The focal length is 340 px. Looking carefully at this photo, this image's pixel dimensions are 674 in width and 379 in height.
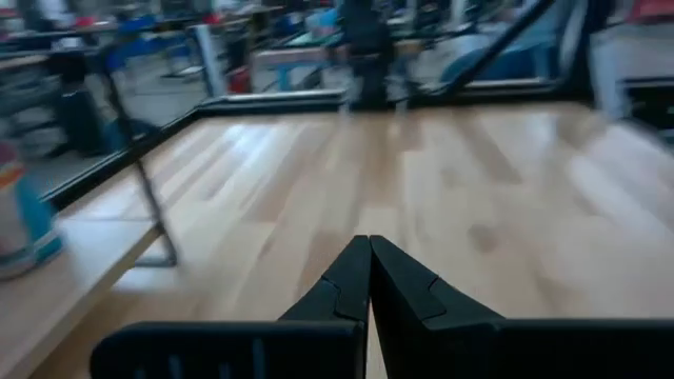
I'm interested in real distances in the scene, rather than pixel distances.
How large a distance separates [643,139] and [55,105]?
3835 mm

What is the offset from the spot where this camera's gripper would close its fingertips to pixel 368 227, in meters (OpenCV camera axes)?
(0.018, 0.015, 0.221)

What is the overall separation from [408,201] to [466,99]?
1.200ft

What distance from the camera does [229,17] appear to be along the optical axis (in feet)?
14.39

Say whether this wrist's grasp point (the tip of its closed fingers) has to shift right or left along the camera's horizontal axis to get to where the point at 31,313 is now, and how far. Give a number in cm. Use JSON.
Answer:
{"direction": "left", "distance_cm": 19.8}

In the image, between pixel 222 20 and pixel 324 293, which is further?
pixel 222 20

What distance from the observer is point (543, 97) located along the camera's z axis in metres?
0.62

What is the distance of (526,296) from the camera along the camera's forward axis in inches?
9.51

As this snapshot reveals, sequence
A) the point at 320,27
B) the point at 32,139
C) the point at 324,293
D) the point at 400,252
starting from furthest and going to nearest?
the point at 32,139 > the point at 320,27 > the point at 400,252 > the point at 324,293

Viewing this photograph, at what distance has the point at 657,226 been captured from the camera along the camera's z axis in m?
0.29

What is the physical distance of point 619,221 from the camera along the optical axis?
304 mm

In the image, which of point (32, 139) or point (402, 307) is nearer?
point (402, 307)

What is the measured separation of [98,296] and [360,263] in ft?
0.74

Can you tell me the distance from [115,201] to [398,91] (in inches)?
19.45

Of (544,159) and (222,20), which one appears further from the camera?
(222,20)

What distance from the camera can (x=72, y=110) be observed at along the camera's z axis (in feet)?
9.70

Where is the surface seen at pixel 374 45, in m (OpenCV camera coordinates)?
(0.061, -0.256, 0.593)

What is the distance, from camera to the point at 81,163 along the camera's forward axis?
117.32 inches

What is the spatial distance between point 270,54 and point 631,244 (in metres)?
1.66

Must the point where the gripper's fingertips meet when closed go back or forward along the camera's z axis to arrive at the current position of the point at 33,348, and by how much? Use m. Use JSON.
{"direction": "forward", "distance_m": 0.076}

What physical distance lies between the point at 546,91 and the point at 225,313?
2.114 feet

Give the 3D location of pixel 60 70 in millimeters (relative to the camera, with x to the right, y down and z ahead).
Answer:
(-2609, -1149, 3158)

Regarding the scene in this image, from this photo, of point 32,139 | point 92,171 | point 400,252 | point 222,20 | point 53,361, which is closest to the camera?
point 400,252

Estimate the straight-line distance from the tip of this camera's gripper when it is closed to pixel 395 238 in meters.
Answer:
0.21

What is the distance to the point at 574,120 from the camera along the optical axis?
52.5cm

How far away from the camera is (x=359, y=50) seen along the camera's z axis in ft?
1.97

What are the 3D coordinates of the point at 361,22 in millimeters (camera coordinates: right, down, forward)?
(38, -288, 575)
